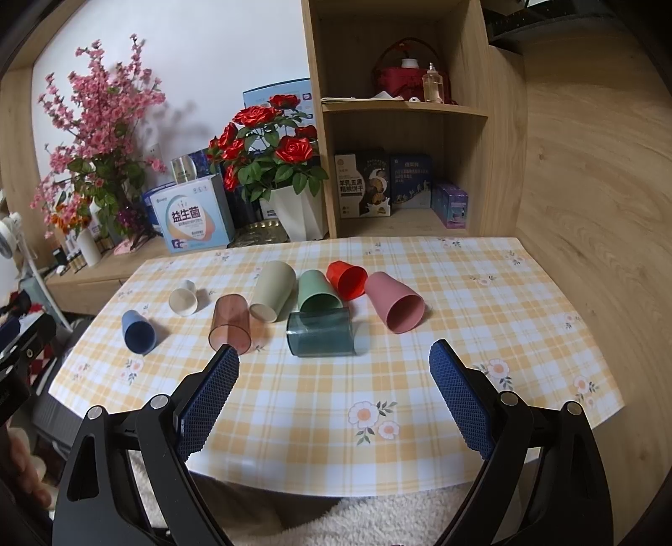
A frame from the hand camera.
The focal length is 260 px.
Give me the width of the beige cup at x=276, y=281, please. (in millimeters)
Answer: around 63 mm
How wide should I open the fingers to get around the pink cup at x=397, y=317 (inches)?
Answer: around 2.5 in
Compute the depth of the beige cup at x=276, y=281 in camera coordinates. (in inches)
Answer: around 18.3 in
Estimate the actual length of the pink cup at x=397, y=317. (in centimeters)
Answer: around 11.7 cm
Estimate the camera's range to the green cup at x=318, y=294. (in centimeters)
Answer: around 43.7 cm
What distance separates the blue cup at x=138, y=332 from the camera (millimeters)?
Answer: around 417 mm
